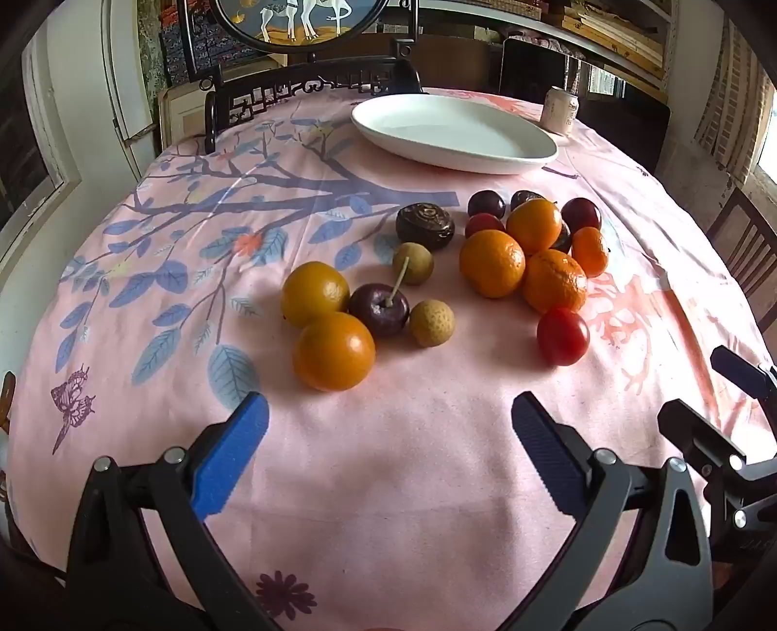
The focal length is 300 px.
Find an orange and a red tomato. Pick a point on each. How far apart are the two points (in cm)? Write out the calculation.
Orange: at (492, 261), depth ≈ 15.6 cm
Red tomato: at (562, 331), depth ≈ 13.6 cm
Gap in the image plane ≈ 5.0 cm
Depth gap = 15.6 − 13.6 = 2.0 cm
Total distance = √(gap in the image plane² + depth gap²) = √(5.0² + 2.0²) = 5.4 cm
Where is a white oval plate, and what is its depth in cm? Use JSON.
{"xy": [449, 132], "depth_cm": 33.8}
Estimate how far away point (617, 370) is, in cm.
14.5
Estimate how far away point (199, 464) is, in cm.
6.0
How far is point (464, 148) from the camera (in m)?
0.307
